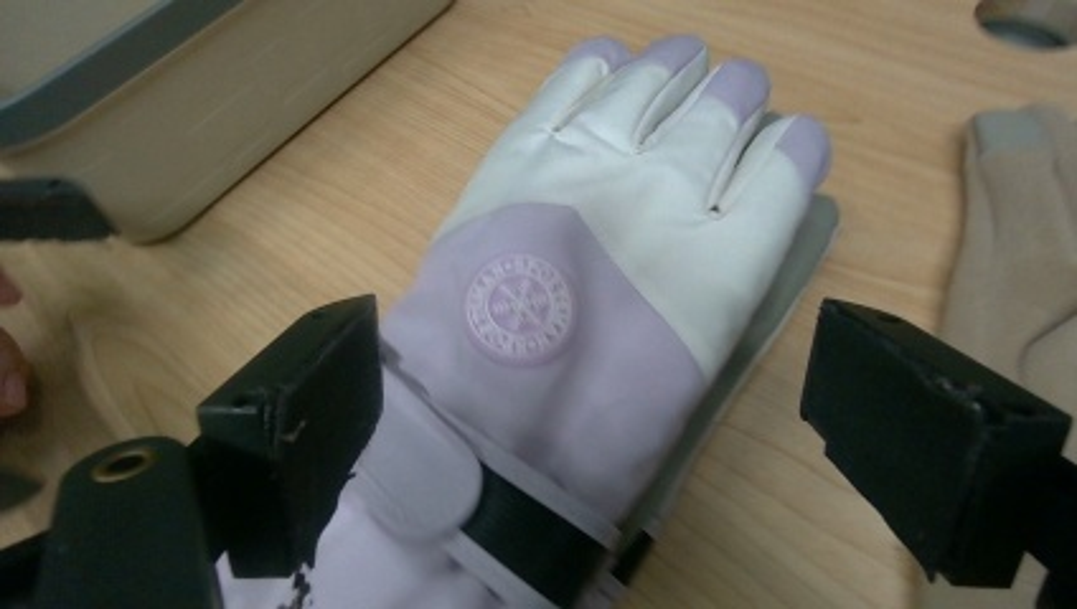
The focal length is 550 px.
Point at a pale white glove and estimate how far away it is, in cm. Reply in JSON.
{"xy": [570, 318], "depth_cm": 14.3}
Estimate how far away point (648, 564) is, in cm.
17.6
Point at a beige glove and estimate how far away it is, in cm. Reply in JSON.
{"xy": [1012, 298], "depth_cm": 18.9}
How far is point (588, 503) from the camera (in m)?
0.13
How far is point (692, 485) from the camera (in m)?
0.19
